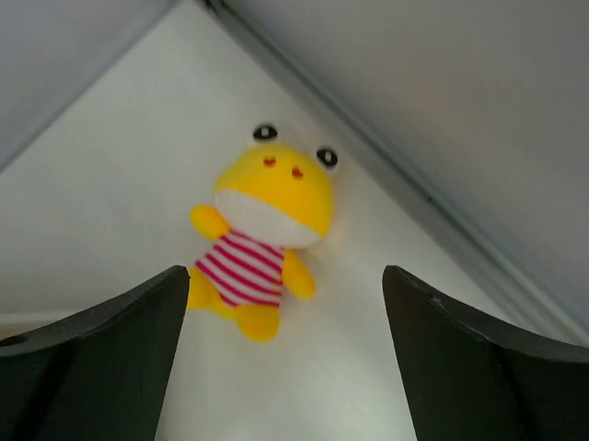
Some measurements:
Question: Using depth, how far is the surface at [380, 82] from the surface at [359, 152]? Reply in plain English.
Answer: 4.3 inches

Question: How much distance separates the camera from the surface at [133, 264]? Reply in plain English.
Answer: I'd say 16.8 inches.

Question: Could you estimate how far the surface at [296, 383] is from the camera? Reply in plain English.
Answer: 14.0 inches, roughly.

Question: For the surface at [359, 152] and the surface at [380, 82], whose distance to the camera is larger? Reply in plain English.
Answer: I think the surface at [359, 152].

